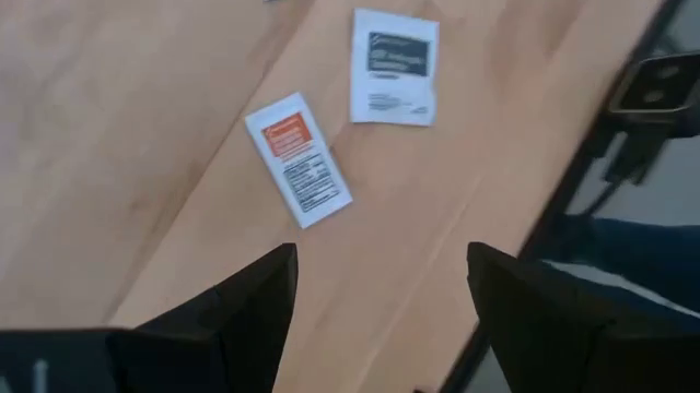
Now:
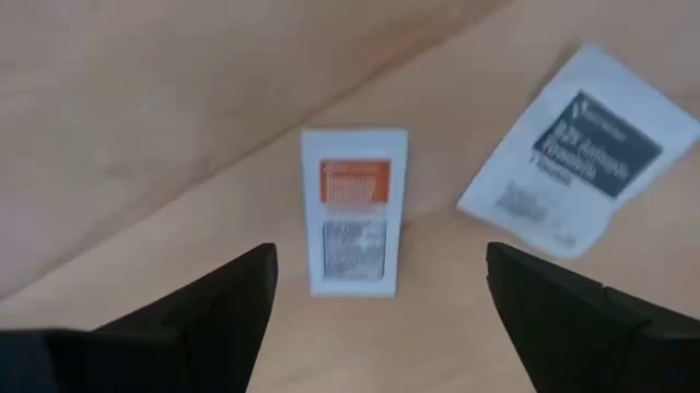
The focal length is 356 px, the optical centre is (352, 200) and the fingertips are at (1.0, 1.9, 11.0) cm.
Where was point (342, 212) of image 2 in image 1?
[291, 158]
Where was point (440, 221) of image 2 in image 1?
[348, 134]
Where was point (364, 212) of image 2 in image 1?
[303, 151]
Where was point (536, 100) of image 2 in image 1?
[353, 46]
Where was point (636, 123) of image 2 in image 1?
[406, 34]
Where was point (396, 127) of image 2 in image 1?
[293, 92]
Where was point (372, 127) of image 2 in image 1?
[280, 98]
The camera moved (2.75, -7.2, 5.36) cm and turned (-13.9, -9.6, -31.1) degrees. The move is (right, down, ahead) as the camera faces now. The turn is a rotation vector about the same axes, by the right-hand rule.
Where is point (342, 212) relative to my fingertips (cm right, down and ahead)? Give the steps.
Same point in image 1: (291, 158)
Lens distortion: small
With the camera's turn undone = (291, 158) rotated by (13.9, 9.6, 31.1) degrees = (403, 59)
Shift in y = 59 − 212 = -153 px
Pixels from centre = 59 − 200 = -141 px
Depth = (focal length × move down − pixels from centre × move ahead) ÷ shift = (356 × (-7.2) − (-141) × 5.36) ÷ (-153) = (-2563.2 − (-755.76)) ÷ (-153) = -1807.44 ÷ (-153) = 11.8 cm
Right of the camera = (x − centre x) × depth ÷ focal length = (342 − 352) × 11.8 ÷ 356 = -0.3 cm
Down from the camera = (y − centre y) × depth ÷ focal length = (212 − 200) × 11.8 ÷ 356 = 0.4 cm
From the fingertips = (right, down, depth) − fingertips = (-0.3, 0.4, 11.8) − (1.0, 1.9, 11.0) = (-1.3, -1.5, 0.8) cm
Would closing now pinch that exact spot? maybe
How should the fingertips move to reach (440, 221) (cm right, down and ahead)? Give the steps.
Same point in image 1: (348, 134)
Lens distortion: small
With the camera's turn undone = (348, 134) rotated by (13.9, 9.6, 31.1) degrees = (470, 66)
Shift in y = 66 − 221 = -155 px
Pixels from centre = 66 − 200 = -134 px
Depth = (focal length × move down − pixels from centre × move ahead) ÷ shift = (356 × (-7.2) − (-134) × 5.36) ÷ (-155) = (-2563.2 − (-718.24)) ÷ (-155) = -1844.96 ÷ (-155) = 11.9 cm
Right of the camera = (x − centre x) × depth ÷ focal length = (440 − 352) × 11.9 ÷ 356 = 2.9 cm
Down from the camera = (y − centre y) × depth ÷ focal length = (221 − 200) × 11.9 ÷ 356 = 0.7 cm
From the fingertips = (right, down, depth) − fingertips = (2.9, 0.7, 11.9) − (1.0, 1.9, 11.0) = (1.9, -1.2, 0.9) cm
Would closing now pinch that exact spot? maybe
